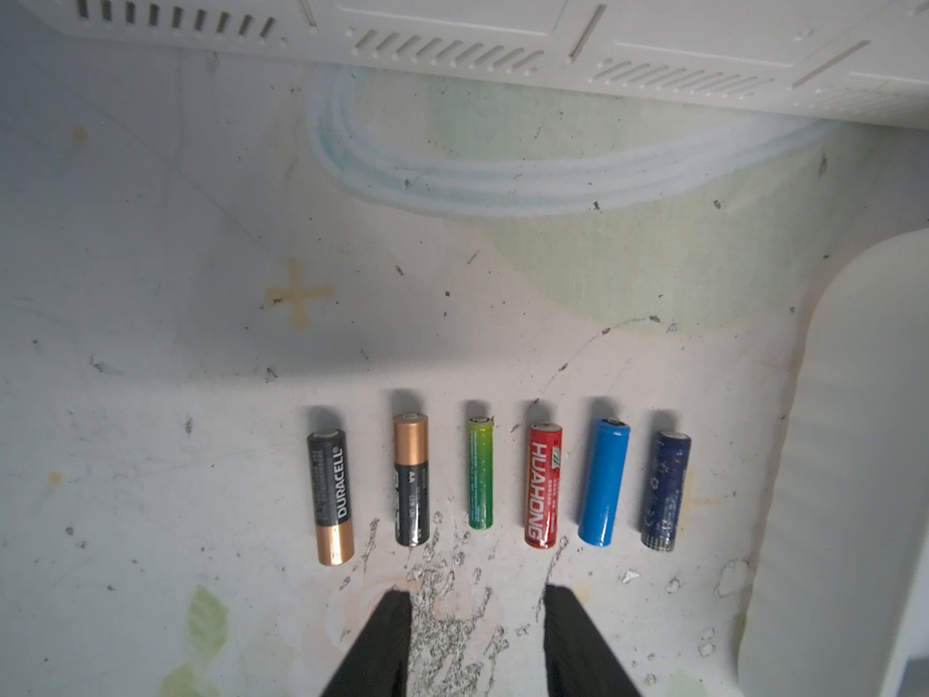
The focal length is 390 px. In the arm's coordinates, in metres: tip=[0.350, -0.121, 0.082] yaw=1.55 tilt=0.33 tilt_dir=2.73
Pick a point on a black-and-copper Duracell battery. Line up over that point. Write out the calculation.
Black-and-copper Duracell battery: at (328, 441)
Spot straight below the gripper: (456, 468)
Offset right in the picture ≈ -0.048 m
Offset up in the picture ≈ 0.017 m
Picture right, in the arm's axes = (cos(yaw), sin(yaw)) = (cos(1.55), sin(1.55)) = (0.021, 1.000)
Picture up, in the arm's axes = (-sin(yaw), cos(yaw)) = (-1.000, 0.021)
Move = offset right * picture right + offset up * picture up = -0.048 * (0.021, 1.000) + 0.017 * (-1.000, 0.021) = (-0.018, -0.048) m
New position = tip + move = (0.350, -0.121) + (-0.018, -0.048) = (0.332, -0.169) m
Distance to move = sqrt((-0.018)^2 + (-0.048)^2) = 0.051 m
Lined up already (within 0.02 m)? 0.051 >= 0.02, so no
